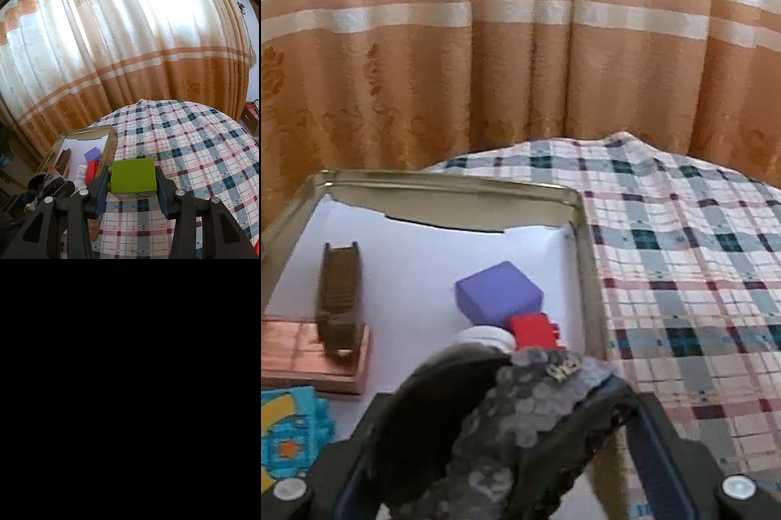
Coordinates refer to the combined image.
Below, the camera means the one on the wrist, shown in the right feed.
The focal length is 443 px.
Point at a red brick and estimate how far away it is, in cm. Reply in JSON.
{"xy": [535, 331], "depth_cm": 21.8}
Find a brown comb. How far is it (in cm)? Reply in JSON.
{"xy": [340, 294], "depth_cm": 22.0}
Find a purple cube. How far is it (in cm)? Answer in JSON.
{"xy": [498, 291], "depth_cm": 25.4}
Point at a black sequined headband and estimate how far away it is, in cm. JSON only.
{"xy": [498, 468], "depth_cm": 8.8}
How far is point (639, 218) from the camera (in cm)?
36.4
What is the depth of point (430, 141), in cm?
63.9
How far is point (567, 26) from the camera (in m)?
0.503
